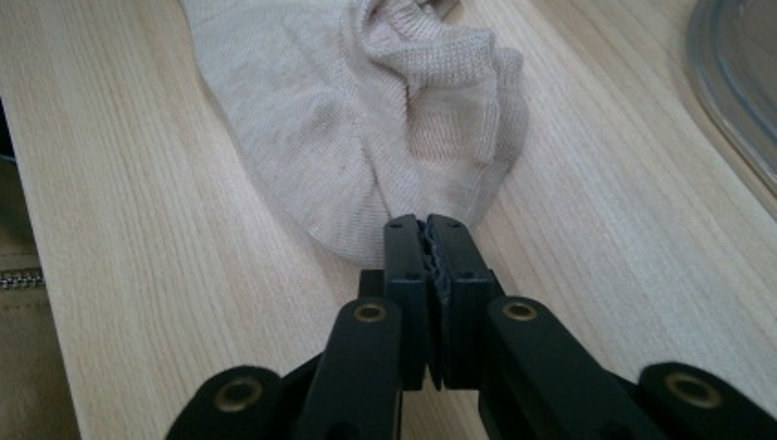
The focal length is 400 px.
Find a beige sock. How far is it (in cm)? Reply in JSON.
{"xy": [367, 96], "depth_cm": 10.7}
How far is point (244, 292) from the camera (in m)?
0.116
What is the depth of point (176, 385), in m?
0.112
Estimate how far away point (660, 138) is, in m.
0.113
